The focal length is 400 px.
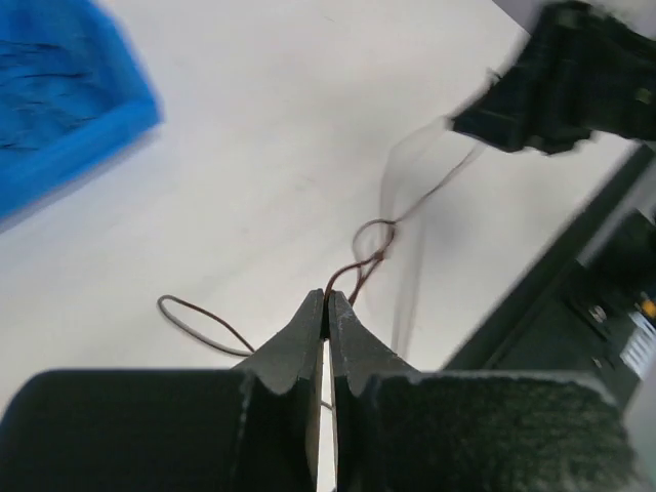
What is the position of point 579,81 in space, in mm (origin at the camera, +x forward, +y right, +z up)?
(258, 166, 116)

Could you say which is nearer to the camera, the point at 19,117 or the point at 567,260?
the point at 19,117

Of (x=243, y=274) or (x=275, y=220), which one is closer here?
(x=243, y=274)

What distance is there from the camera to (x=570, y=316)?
43.9 cm

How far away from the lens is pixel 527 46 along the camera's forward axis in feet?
0.901

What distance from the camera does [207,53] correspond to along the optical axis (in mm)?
468

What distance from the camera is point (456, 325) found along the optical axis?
1.347 ft

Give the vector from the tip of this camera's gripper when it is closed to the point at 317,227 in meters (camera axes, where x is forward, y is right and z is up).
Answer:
(0.265, -0.009, 0.048)

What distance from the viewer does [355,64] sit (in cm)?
51.4

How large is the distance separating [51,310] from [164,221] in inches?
4.69

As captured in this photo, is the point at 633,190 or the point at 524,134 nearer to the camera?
the point at 524,134

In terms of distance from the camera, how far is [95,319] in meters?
0.339

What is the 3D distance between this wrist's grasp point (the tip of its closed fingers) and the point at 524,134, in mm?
243

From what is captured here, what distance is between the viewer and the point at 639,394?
421 mm

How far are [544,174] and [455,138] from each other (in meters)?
0.131

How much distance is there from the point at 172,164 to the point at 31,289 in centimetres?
16.8

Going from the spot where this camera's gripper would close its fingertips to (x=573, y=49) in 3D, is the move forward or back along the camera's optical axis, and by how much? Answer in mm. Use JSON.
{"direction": "forward", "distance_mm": 102}

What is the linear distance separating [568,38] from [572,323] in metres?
0.304

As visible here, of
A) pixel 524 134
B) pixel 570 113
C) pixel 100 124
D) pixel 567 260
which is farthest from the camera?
pixel 567 260

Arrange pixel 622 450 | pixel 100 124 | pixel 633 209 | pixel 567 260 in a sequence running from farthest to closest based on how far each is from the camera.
1. pixel 633 209
2. pixel 567 260
3. pixel 100 124
4. pixel 622 450

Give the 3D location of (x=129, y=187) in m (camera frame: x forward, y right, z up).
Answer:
(0.387, -0.192, 0.068)

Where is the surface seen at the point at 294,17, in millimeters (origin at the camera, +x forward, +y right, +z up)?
(524, -43, 318)

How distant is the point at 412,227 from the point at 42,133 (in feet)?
1.254

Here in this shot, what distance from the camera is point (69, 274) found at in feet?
1.140

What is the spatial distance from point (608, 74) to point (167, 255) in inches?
14.47

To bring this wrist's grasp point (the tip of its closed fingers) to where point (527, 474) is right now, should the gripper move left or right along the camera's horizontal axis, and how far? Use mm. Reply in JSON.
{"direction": "right", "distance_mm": 16}

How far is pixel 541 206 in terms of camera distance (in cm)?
49.6
